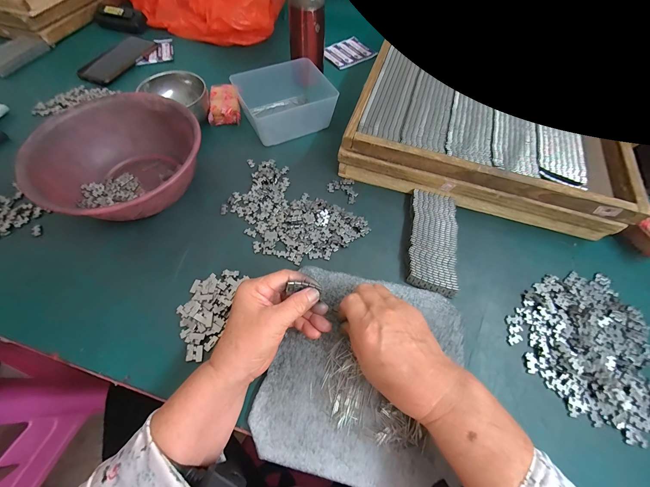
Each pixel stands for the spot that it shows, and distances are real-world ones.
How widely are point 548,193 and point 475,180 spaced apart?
0.087m

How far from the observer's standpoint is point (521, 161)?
1.243 ft

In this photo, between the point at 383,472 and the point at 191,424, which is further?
the point at 383,472

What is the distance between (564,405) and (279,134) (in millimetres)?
538

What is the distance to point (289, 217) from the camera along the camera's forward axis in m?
0.402

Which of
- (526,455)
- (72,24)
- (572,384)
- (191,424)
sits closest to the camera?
(526,455)

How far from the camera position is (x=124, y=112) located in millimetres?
422

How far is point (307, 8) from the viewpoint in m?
0.463

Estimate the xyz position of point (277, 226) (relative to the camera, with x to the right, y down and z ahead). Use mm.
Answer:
(-68, -24, 397)

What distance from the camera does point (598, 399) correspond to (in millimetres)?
297

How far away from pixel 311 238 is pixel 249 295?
14.1cm

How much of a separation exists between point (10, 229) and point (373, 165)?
1.721 feet

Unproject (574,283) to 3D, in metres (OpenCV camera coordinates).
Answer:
(0.335, 0.054, 0.369)

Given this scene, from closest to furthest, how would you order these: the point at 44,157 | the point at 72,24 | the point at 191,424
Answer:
1. the point at 191,424
2. the point at 44,157
3. the point at 72,24

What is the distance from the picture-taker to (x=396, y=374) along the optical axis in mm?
233

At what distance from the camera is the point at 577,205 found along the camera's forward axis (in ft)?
1.170

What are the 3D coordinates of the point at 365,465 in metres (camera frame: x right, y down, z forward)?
(0.038, 0.210, 0.260)

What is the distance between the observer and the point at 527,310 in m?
0.351

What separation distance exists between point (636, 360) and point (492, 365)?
6.75 inches

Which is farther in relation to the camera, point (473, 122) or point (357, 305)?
point (473, 122)

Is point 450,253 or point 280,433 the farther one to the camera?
point 450,253

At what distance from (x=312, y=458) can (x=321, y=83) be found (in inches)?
22.33

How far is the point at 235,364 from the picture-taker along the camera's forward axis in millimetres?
246
